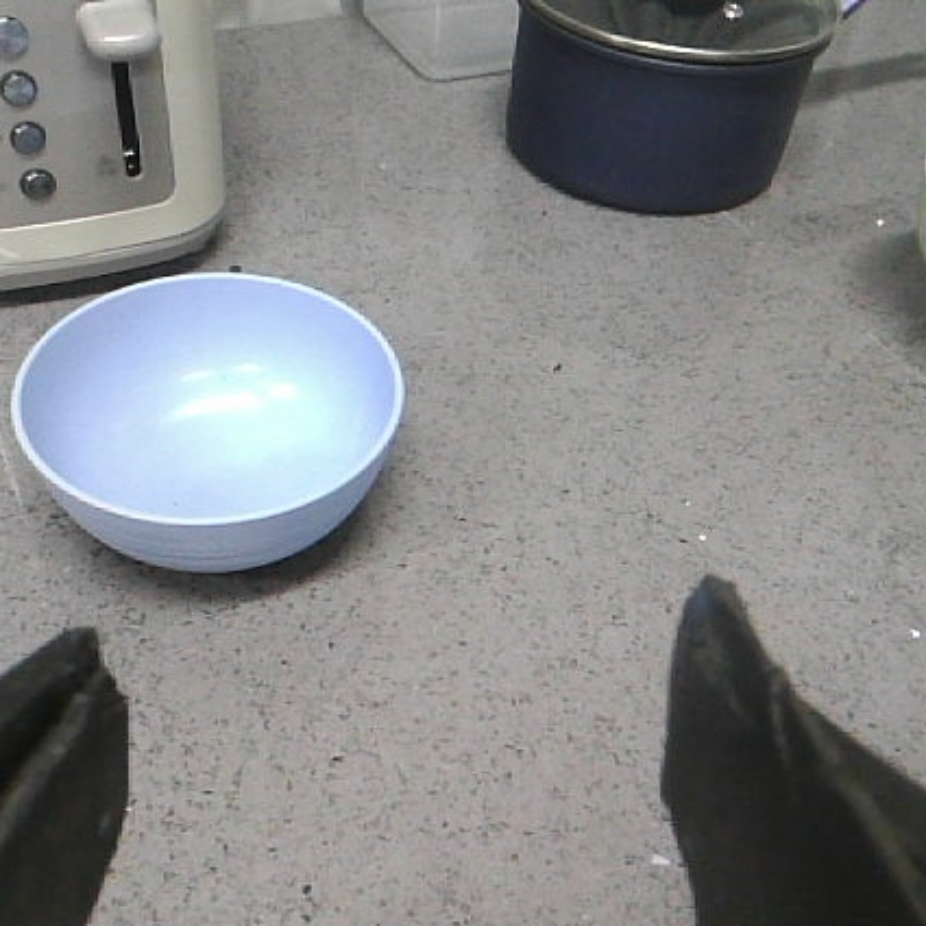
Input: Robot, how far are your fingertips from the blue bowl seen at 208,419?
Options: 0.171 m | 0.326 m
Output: 0.326 m
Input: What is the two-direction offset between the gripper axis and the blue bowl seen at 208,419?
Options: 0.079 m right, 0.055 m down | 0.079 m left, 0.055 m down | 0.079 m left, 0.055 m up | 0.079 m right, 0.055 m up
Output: 0.079 m left, 0.055 m down
